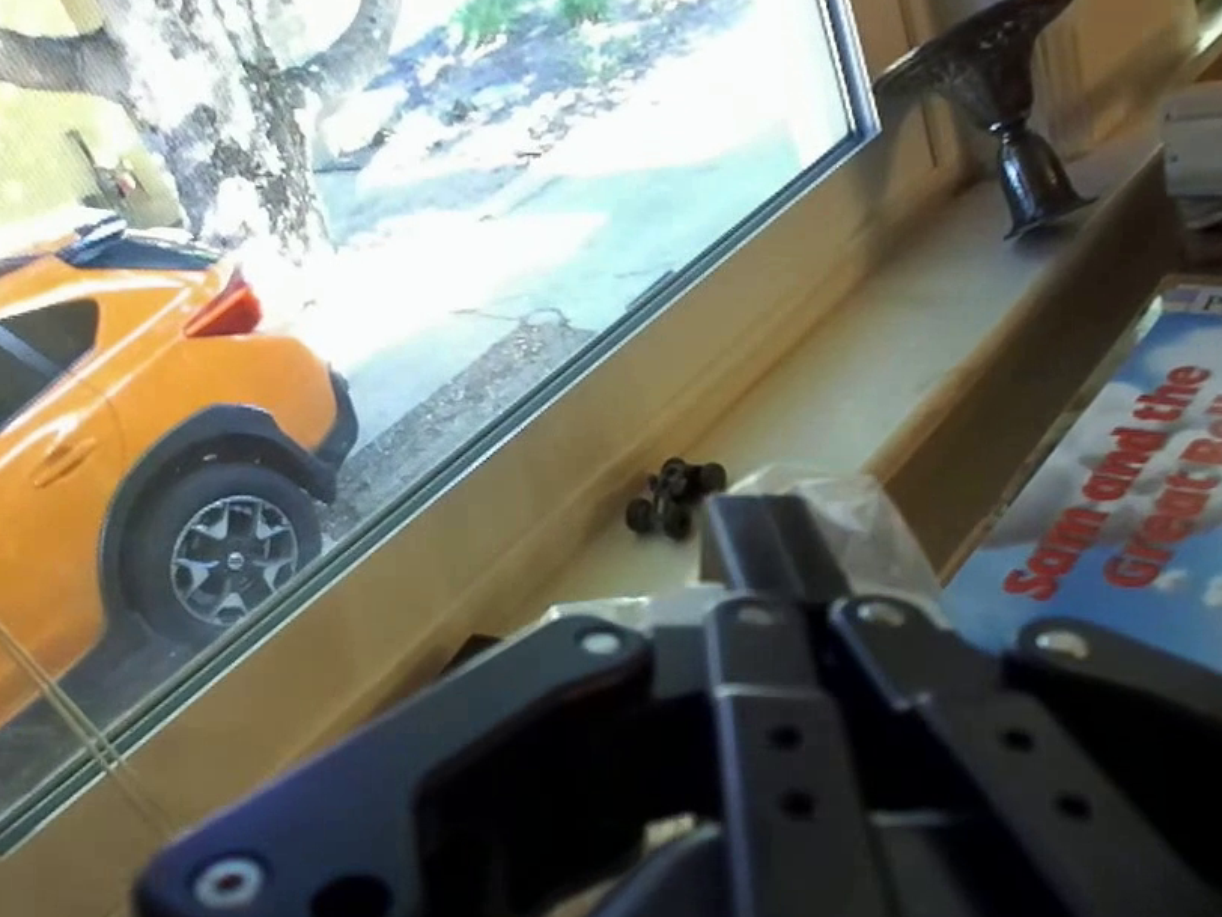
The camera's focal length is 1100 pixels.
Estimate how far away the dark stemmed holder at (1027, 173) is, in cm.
47.6
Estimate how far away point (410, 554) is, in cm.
40.0
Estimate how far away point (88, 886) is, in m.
0.342
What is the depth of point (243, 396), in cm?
37.9
